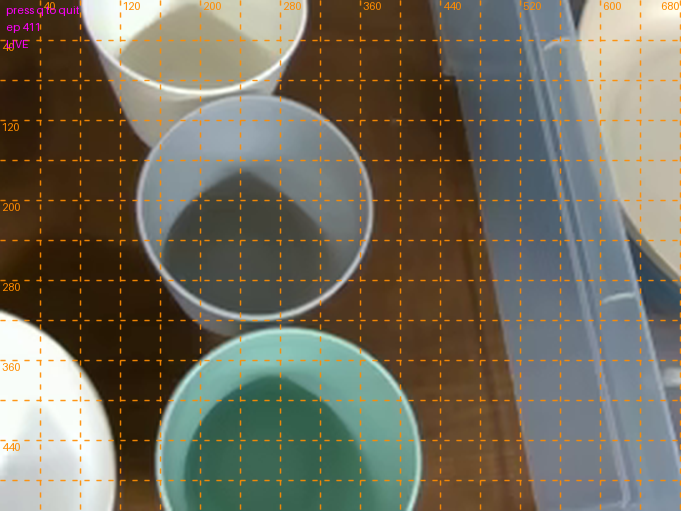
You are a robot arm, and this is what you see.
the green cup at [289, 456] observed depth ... 32.3 centimeters
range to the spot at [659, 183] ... 37.9 centimeters
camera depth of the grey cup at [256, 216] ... 34.7 centimeters
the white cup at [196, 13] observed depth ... 34.4 centimeters
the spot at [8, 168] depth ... 34.4 centimeters
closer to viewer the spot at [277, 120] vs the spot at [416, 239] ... The spot at [277, 120]
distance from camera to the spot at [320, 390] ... 30.6 centimeters
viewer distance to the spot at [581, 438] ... 26.2 centimeters
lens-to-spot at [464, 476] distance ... 33.9 centimeters
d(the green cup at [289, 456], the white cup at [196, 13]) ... 18.5 centimeters
